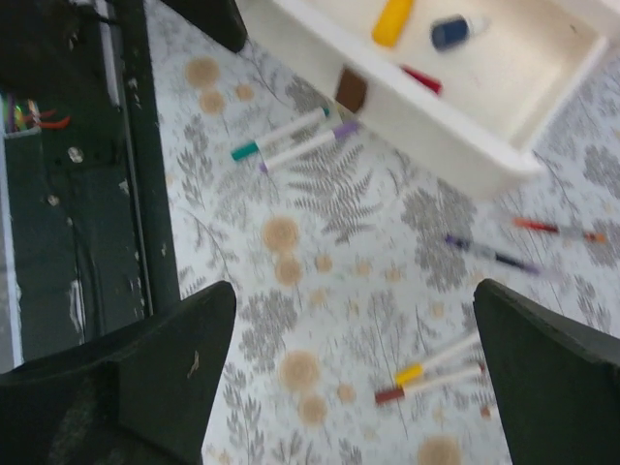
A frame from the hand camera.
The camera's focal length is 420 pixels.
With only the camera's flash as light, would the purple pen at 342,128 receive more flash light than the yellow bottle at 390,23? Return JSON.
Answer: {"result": "no"}
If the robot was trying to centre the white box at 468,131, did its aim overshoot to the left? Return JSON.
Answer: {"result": "yes"}
